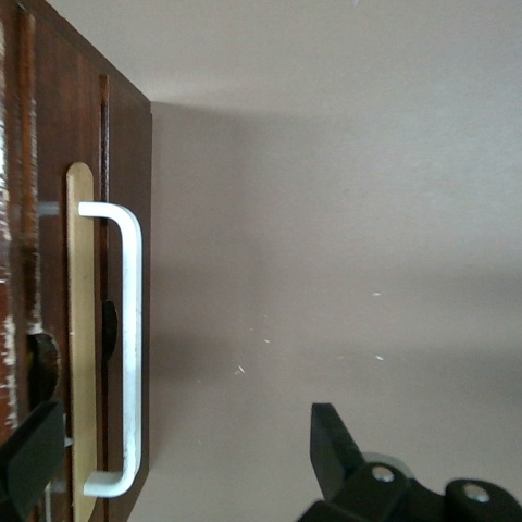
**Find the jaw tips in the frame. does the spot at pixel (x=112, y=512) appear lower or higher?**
lower

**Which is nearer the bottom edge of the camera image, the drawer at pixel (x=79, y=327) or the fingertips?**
the fingertips

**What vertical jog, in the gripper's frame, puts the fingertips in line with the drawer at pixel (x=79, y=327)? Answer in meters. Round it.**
up 0.02 m

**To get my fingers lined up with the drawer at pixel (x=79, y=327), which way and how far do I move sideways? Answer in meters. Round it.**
left 0.06 m

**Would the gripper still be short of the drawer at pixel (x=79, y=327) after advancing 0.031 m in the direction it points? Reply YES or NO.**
YES

